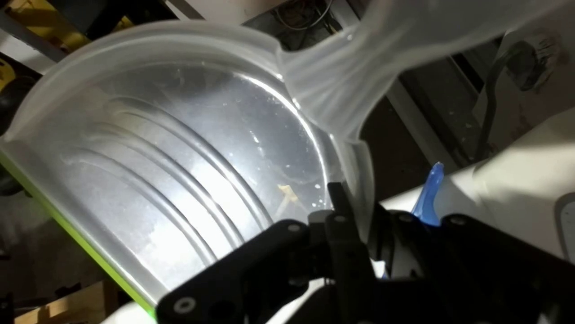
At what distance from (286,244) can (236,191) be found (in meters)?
0.098

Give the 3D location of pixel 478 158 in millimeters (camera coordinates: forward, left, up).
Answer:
(915, -523, 15)

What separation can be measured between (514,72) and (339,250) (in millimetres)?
683

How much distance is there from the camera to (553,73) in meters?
0.597

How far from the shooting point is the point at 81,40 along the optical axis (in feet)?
5.204

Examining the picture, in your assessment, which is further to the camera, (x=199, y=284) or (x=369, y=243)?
(x=369, y=243)

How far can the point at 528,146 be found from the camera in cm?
23.7

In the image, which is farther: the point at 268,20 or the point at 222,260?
the point at 268,20

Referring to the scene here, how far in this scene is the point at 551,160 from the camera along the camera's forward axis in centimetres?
22.4

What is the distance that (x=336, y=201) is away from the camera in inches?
5.72

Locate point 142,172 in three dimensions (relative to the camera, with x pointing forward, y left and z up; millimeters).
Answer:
(208, 93, -5)

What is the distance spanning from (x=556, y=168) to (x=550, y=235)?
0.047 meters

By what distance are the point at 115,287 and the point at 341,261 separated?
61.4 cm

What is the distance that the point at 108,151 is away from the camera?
0.692 ft

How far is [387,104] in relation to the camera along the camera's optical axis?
1169mm

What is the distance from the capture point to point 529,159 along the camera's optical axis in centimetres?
23.7

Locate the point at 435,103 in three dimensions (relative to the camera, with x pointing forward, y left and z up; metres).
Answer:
(1.003, -0.443, 0.183)

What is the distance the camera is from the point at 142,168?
0.683ft

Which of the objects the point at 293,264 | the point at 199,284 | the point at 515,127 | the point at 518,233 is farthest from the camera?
the point at 515,127

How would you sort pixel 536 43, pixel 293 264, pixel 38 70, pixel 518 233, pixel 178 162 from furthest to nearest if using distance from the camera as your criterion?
pixel 38 70 → pixel 536 43 → pixel 518 233 → pixel 178 162 → pixel 293 264

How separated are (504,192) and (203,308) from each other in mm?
258

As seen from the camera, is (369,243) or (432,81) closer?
(369,243)

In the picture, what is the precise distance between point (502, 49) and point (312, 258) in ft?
2.251
